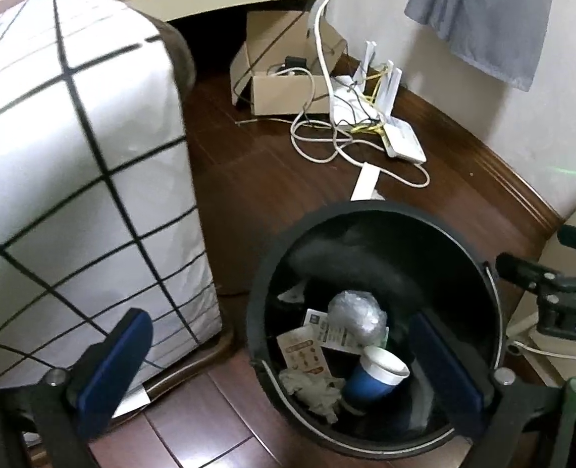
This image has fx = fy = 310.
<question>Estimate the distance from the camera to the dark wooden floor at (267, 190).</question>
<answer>Approx. 0.619 m</answer>
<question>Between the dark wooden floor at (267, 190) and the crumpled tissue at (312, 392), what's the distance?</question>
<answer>Approx. 0.404 m</answer>
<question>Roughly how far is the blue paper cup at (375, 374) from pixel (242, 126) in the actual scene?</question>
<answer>Approx. 0.624 m</answer>
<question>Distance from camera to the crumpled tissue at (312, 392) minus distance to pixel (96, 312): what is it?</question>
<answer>Approx. 0.201 m</answer>
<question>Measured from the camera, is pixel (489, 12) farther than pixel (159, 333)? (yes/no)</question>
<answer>Yes</answer>
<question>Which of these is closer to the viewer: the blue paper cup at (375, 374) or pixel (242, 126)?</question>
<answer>The blue paper cup at (375, 374)</answer>
